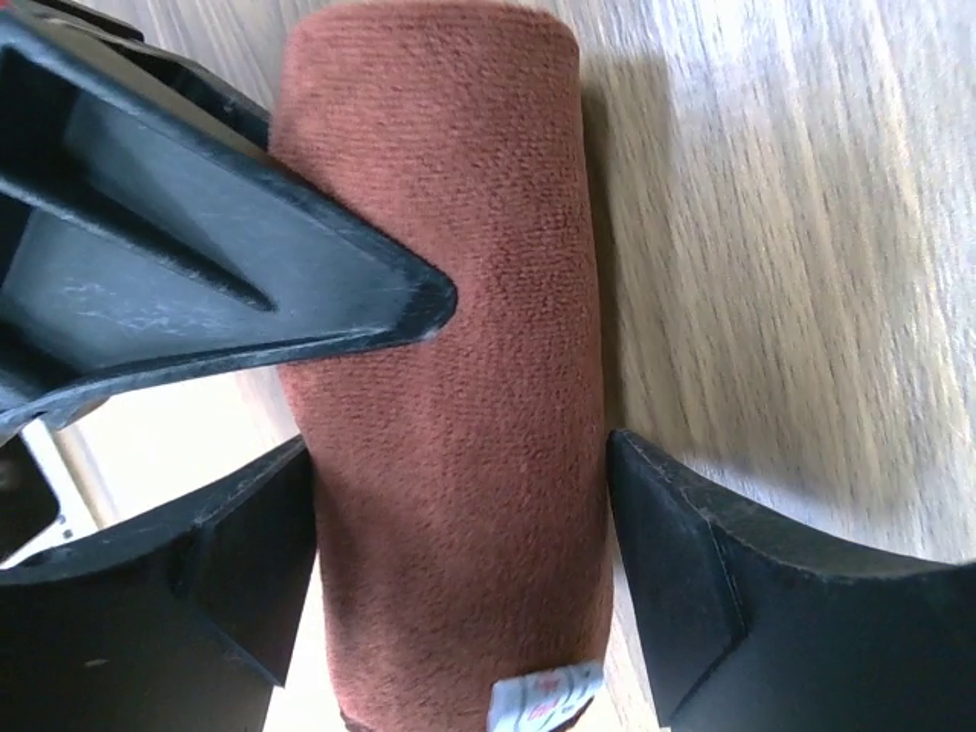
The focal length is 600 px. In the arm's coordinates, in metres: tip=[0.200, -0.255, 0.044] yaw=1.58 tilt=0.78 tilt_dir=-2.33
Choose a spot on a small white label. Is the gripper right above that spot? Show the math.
Small white label: at (537, 702)
Where the gripper would land: (469, 439)
Offset right in the image ≈ 0.038 m
Offset up in the image ≈ -0.038 m
Image right, in the arm's axes = (cos(yaw), sin(yaw)) = (cos(1.58), sin(1.58)) = (-0.009, 1.000)
Image up, in the arm's axes = (-sin(yaw), cos(yaw)) = (-1.000, -0.009)
Move = offset right · image right + offset up · image up = 0.038 · (-0.009, 1.000) + (-0.038) · (-1.000, -0.009) = (0.038, 0.038) m
Goal = tip + move = (0.200, -0.255) + (0.038, 0.038) = (0.238, -0.217) m
Distance to move = √(0.038² + 0.038²) = 0.054 m
Lined up (within 0.02 m)? 0.054 ≥ 0.02, so no
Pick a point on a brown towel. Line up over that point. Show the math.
Brown towel: at (429, 113)
Where the gripper would land: (469, 439)
Offset right in the image ≈ 0.006 m (measured in the arm's xy plane; from this camera angle, the point appears left of the landing spot)
Offset up in the image ≈ 0.075 m
Image right, in the arm's axes = (cos(yaw), sin(yaw)) = (cos(1.58), sin(1.58)) = (-0.009, 1.000)
Image up, in the arm's axes = (-sin(yaw), cos(yaw)) = (-1.000, -0.009)
Move = offset right · image right + offset up · image up = 0.006 · (-0.009, 1.000) + 0.075 · (-1.000, -0.009) = (-0.075, 0.005) m
Goal = tip + move = (0.200, -0.255) + (-0.075, 0.005) = (0.125, -0.250) m
Distance to move = √((-0.075)² + 0.005²) = 0.075 m
Lined up to begin with (within 0.02 m)? 0.075 ≥ 0.02, so no
